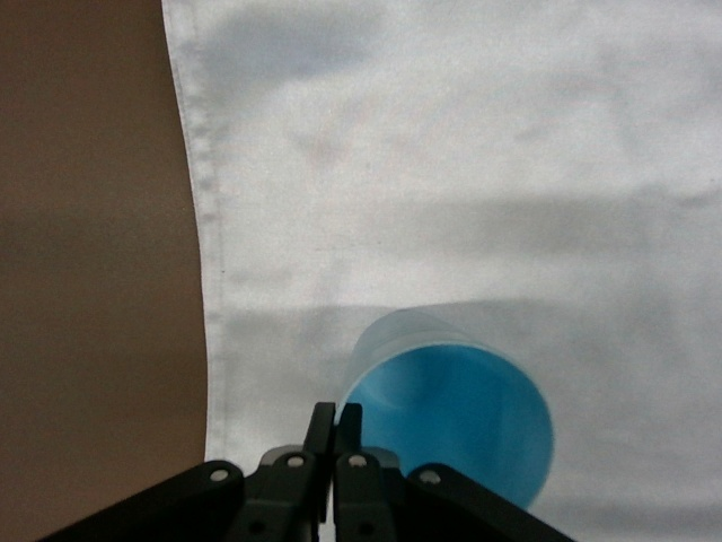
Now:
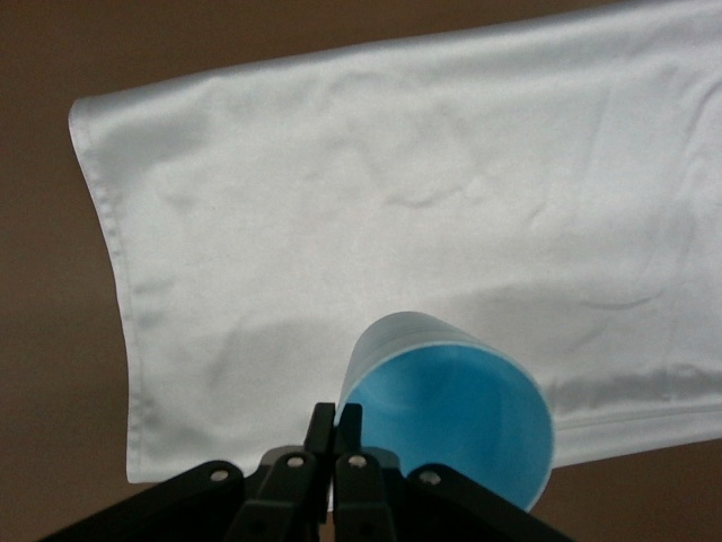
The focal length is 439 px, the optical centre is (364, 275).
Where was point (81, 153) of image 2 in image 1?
[177, 45]
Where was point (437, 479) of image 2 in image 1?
on the gripper
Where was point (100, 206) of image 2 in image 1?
[194, 140]
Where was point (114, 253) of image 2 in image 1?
[205, 217]
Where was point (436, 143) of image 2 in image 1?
out of view
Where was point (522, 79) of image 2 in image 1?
out of view
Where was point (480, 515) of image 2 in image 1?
on the gripper
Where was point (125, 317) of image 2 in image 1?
[211, 316]
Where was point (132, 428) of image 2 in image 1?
hidden
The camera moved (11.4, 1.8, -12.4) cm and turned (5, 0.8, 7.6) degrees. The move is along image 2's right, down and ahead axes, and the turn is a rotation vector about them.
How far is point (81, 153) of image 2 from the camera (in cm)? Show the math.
Match in image 1: (177, 45)
Lens distortion: small
Without the rotation = (177, 45) rotated by (-5, -0.8, -7.6) degrees = (152, 116)
Shift in x = 152 − 81 = 71 px
Pixels from centre = 152 − 364 = -212 px
Depth = (focal length × move right − pixels from centre × move ahead) / shift = (439 × 11.4 − (-212) × (-12.4)) / 71 = (5004.6 − 2628.8) / 71 = 2375.8 / 71 = 33.5 cm
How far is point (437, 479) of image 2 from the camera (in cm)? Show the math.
Match in image 1: it moves with the camera, so can't triangulate
Depth ≈ 10.8 cm
